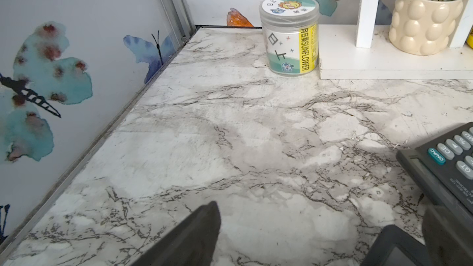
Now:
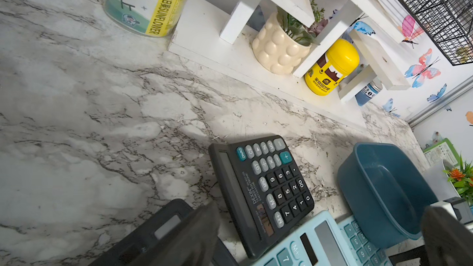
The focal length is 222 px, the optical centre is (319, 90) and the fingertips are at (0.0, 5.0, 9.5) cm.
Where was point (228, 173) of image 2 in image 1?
[434, 183]
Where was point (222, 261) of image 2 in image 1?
out of view
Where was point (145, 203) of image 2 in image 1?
[356, 233]
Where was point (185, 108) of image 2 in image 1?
[354, 124]
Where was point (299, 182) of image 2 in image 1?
out of view
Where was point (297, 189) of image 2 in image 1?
out of view
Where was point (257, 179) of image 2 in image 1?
out of view
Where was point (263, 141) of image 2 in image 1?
[456, 134]
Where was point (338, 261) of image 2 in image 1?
out of view
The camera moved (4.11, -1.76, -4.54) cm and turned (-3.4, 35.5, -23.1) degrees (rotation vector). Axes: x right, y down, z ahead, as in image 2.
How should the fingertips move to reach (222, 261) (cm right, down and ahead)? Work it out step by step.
Same point in image 1: out of view, so can't triangulate
Depth by eye ~ 19.1 cm
Right of the camera ~ -8.3 cm
Down from the camera ~ 13.7 cm
From the fingertips = (right, down, depth) - fingertips = (-8.3, 13.7, 19.1) - (0.0, 5.0, 9.5) = (-8.3, 8.7, 9.6) cm
Is that point where the fingertips would close? no
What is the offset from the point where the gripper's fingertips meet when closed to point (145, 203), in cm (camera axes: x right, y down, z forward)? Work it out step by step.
Same point in image 1: (356, 233)
Lens distortion: small
With the camera's turn undone = (356, 233) rotated by (3.4, -35.5, 23.1) degrees = (146, 212)
Parallax in y = 212 - 203 = 9 px, too small to triangulate
Depth by eye ~ 20.8 cm
Right of the camera ~ -16.3 cm
Down from the camera ~ 9.9 cm
From the fingertips = (right, down, depth) - fingertips = (-16.3, 9.9, 20.8) - (0.0, 5.0, 9.5) = (-16.3, 4.9, 11.3) cm
Is that point where the fingertips would close? no
